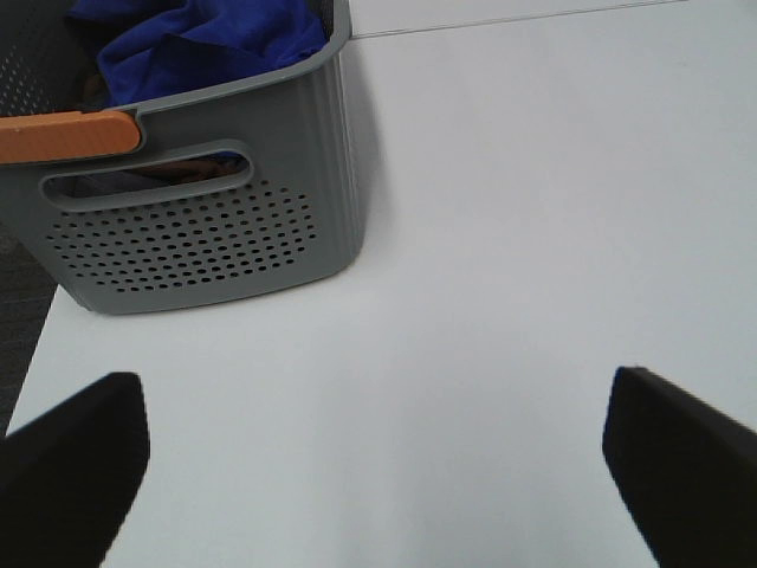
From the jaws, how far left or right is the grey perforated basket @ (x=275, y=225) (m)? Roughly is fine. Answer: Roughly 0.06 metres to the left for the grey perforated basket @ (x=275, y=225).
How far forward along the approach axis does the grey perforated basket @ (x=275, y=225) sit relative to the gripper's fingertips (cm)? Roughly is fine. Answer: 28 centimetres more.
